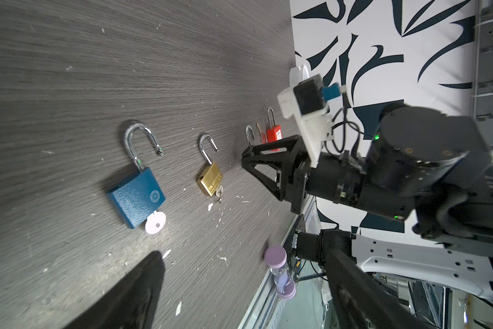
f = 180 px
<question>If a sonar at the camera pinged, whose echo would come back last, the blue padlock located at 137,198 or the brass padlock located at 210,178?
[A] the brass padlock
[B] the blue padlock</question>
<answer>A</answer>
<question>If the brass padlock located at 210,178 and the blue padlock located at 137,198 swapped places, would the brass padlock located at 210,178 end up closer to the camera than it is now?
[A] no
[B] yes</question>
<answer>B</answer>
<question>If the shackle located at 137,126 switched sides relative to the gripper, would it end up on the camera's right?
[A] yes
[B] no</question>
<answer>A</answer>
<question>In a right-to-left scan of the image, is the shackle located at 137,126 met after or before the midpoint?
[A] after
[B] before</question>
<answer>A</answer>
